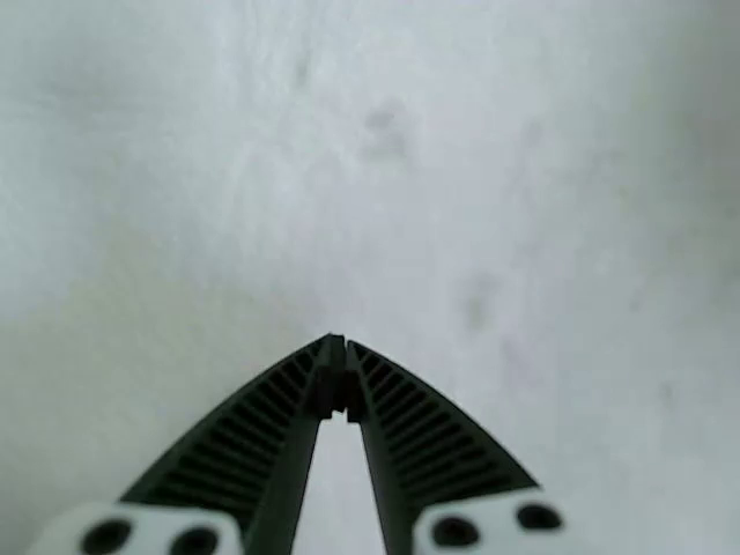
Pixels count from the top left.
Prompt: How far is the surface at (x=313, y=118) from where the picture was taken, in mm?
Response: 165

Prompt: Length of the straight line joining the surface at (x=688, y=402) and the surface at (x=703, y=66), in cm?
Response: 10.0

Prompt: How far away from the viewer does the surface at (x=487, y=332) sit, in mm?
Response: 153

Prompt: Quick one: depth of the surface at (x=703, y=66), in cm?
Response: 15.7

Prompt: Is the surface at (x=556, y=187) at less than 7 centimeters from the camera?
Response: Nope

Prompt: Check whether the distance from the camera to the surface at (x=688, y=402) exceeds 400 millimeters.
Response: Nope

